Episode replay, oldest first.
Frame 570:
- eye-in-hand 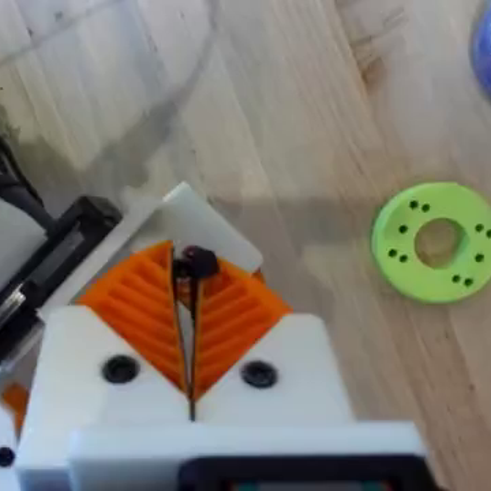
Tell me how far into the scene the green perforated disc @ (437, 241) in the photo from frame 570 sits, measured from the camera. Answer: 37.8 centimeters
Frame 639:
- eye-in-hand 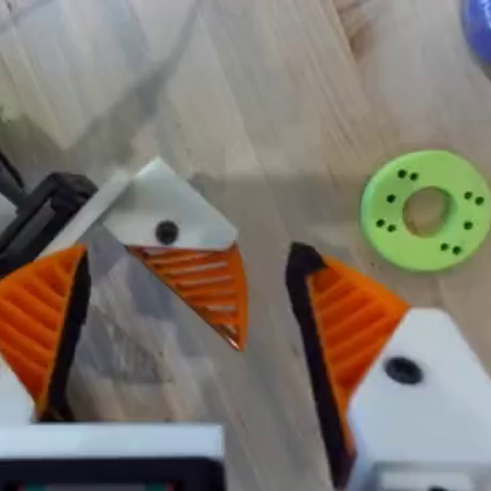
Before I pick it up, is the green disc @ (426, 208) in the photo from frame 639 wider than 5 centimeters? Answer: Yes
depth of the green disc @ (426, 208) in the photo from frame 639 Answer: 37.5 centimeters
